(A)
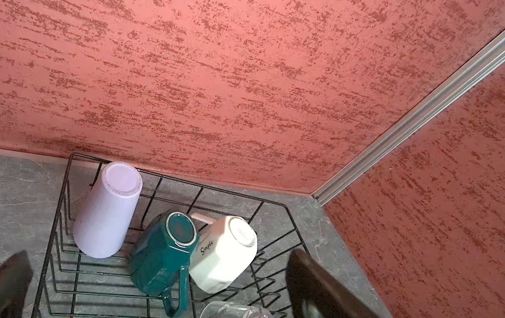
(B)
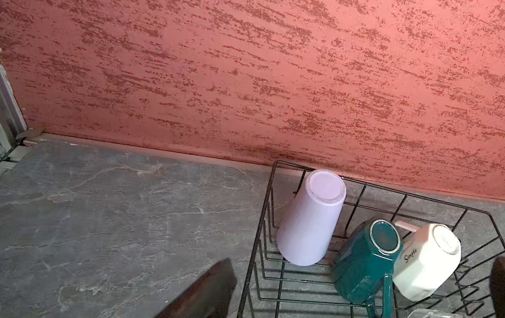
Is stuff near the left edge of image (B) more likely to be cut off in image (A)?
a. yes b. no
a
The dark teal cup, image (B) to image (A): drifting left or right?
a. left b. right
a
